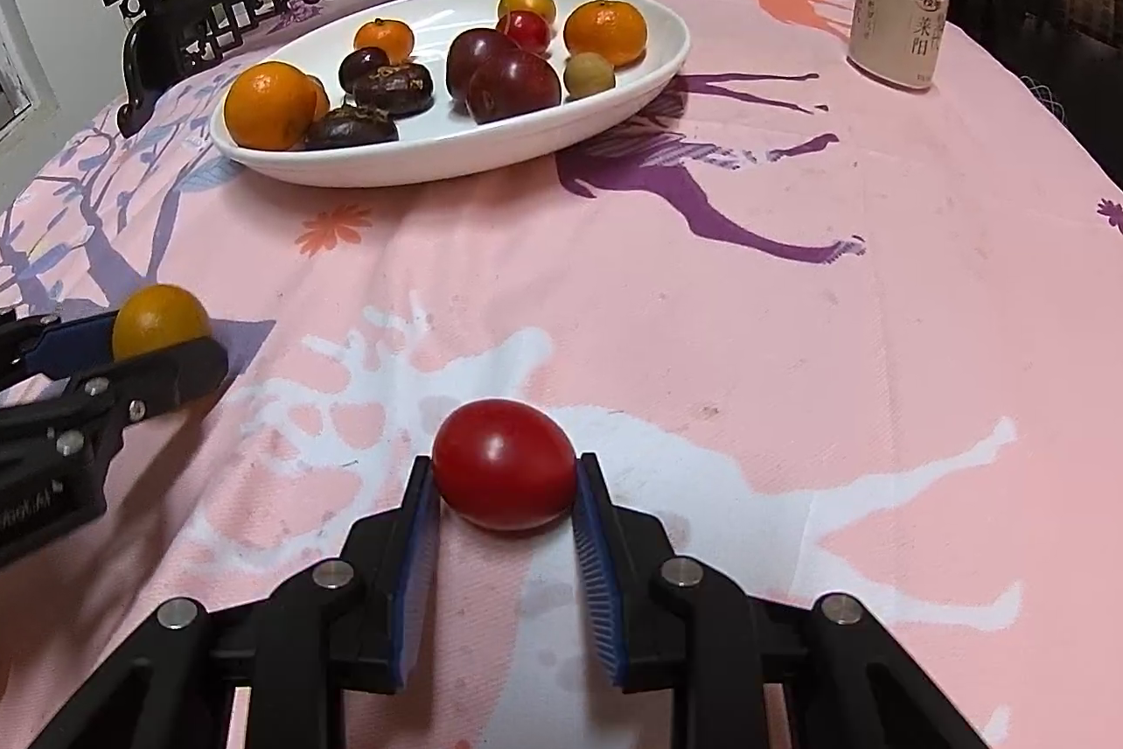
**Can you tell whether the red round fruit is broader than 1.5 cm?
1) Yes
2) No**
1)

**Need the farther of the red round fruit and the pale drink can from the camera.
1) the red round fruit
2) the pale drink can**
2)

